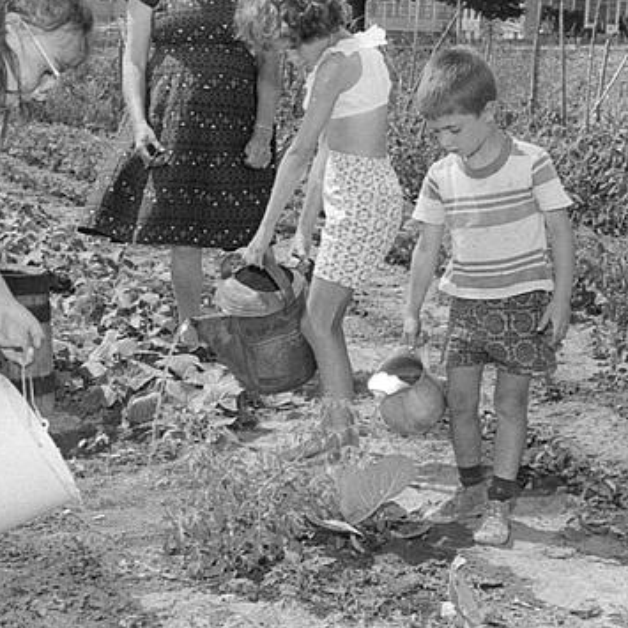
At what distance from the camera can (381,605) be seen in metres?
3.51

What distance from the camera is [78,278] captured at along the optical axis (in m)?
7.00

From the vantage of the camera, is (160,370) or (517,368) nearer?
(517,368)

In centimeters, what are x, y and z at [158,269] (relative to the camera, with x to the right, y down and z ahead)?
(-77, -22, 755)

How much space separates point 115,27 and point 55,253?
24.6 meters

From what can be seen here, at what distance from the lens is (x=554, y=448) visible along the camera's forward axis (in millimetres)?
4527

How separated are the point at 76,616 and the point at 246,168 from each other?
7.37 ft

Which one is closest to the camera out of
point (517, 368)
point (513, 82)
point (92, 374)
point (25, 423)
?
point (25, 423)

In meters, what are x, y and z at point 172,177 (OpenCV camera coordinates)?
(-0.48, -0.46, 5.21)

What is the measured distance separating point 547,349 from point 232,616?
44.7 inches

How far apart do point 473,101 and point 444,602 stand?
3.97 ft

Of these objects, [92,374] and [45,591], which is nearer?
[45,591]

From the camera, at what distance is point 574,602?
360 centimetres

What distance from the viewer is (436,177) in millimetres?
4057

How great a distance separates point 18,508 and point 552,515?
6.44 ft

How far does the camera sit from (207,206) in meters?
5.22

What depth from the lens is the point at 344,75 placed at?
428 cm

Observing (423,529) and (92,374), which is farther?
(92,374)

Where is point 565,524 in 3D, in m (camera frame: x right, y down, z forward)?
(0.66, 0.55, 4.11)

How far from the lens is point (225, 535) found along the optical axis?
3.72m

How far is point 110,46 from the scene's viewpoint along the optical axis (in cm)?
3043

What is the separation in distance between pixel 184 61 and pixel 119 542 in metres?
1.94

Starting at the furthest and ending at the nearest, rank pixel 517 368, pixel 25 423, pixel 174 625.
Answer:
pixel 517 368 → pixel 174 625 → pixel 25 423
